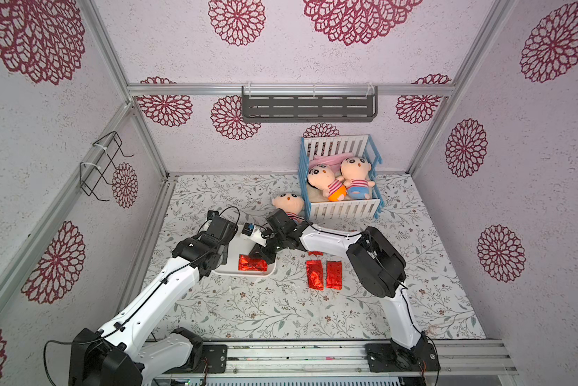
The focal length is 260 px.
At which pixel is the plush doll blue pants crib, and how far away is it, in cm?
(356, 170), 102.7 cm
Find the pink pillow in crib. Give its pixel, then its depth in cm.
(333, 161), 113.6 cm
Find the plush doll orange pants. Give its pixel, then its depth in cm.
(320, 177), 104.1 cm
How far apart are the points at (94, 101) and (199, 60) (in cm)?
35.3
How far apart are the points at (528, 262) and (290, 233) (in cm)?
64.7
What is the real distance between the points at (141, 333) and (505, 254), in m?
0.968
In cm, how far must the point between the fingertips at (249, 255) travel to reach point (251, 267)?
4.4
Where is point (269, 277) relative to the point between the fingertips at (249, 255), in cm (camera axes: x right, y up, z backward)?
7.1, -7.6, 1.2
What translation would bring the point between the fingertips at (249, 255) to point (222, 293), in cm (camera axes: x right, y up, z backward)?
-8.8, -12.1, 4.1
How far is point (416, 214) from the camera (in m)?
1.095
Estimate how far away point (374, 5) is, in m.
0.774
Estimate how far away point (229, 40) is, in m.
0.842
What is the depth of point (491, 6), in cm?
77.5
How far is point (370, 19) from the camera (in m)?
0.800
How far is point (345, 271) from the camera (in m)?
0.934
